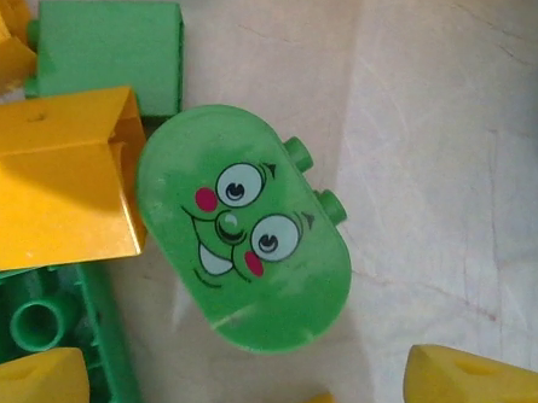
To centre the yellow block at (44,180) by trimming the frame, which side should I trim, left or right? right
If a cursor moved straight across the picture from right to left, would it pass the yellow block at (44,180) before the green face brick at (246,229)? no
